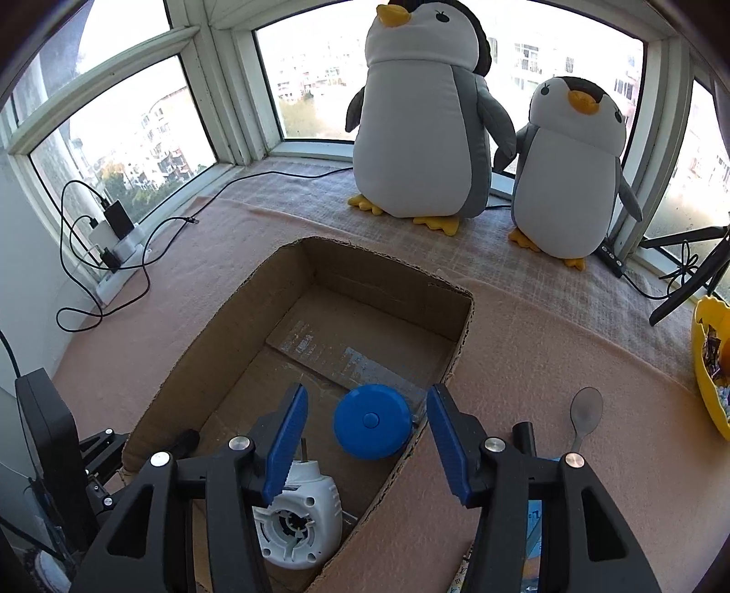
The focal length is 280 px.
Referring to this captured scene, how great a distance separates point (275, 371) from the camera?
0.23m

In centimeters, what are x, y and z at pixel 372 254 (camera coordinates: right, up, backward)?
(0.4, 4.8, -21.2)

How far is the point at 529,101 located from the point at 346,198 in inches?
11.54

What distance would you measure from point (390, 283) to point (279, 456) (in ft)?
0.56

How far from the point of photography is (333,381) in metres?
0.22

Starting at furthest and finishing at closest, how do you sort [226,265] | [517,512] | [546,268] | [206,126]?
[206,126] → [226,265] → [546,268] → [517,512]

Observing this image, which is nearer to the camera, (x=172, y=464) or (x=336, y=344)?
(x=172, y=464)

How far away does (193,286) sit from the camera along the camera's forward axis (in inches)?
12.54

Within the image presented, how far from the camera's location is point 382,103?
239 mm

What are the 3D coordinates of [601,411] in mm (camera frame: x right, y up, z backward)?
(201, -80, -169)

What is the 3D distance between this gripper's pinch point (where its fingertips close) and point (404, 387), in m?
0.09

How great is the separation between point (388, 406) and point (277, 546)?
115mm

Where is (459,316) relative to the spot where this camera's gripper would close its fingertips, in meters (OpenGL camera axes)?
(0.067, 0.037, -0.070)

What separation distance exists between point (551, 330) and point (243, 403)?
28.7 centimetres

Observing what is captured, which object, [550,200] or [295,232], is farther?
[295,232]

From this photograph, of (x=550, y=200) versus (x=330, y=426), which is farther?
(x=550, y=200)

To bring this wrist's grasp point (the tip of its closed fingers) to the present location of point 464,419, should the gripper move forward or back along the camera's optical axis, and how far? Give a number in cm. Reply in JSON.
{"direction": "back", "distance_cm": 4.1}

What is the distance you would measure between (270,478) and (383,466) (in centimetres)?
13.4

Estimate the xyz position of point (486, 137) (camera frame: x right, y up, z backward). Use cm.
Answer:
(13.1, 19.7, -24.2)

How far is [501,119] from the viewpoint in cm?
21.4

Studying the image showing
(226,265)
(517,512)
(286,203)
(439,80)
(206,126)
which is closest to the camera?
(517,512)

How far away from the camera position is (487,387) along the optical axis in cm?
20.7

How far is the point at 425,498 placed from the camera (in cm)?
16.6

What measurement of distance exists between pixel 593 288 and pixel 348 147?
0.45 metres

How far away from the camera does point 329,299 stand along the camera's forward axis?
0.879 ft

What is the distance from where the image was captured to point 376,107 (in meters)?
0.25

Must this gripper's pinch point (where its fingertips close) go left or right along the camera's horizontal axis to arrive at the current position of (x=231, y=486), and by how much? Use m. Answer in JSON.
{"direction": "left", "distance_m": 0.036}
